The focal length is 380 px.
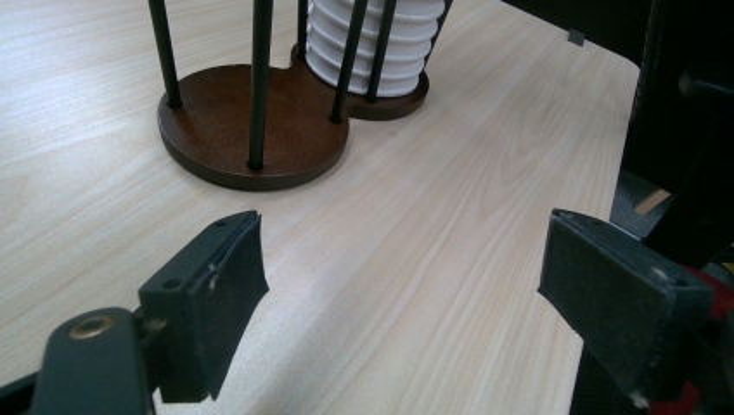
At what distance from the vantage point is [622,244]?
2.89 inches

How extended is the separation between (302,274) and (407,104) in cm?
15.3

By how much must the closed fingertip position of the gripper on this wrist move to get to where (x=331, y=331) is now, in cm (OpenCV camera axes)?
(-2.5, 4.4, 4.4)

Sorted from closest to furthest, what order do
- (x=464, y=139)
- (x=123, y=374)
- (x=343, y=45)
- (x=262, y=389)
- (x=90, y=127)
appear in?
(x=123, y=374) → (x=262, y=389) → (x=90, y=127) → (x=343, y=45) → (x=464, y=139)

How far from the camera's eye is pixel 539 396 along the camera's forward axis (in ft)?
0.521

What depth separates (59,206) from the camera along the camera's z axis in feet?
0.541

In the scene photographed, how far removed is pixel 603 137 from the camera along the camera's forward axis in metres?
0.329

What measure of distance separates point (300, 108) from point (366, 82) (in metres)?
0.050

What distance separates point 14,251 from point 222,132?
0.101 metres

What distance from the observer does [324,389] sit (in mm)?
141

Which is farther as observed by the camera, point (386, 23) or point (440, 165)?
point (440, 165)

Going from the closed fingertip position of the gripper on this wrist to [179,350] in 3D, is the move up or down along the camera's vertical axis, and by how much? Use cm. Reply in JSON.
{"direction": "down", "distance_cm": 1.8}

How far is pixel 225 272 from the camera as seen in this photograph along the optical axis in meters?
0.077

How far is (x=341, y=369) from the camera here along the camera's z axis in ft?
0.484

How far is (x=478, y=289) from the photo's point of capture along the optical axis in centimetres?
18.8

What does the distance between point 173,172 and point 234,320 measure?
0.137 metres

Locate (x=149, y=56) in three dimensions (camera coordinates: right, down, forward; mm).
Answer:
(-148, -103, 253)

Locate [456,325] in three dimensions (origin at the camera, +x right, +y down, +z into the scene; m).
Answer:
(0.041, 0.054, 0.172)

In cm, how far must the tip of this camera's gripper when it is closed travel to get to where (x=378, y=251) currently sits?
7.8

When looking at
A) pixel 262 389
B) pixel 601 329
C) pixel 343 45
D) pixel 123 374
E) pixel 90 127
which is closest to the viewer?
pixel 123 374

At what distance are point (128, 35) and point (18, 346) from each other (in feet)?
0.730

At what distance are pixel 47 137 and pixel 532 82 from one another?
0.385 m

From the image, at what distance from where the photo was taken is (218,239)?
0.082 m

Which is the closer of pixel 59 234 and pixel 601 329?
pixel 601 329

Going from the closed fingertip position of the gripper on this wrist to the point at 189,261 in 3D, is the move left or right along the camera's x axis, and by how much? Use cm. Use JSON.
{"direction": "left", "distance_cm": 4.4}

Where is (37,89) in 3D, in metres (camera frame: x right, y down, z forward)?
(-0.184, -0.066, 0.208)

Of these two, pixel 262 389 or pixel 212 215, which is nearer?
pixel 262 389
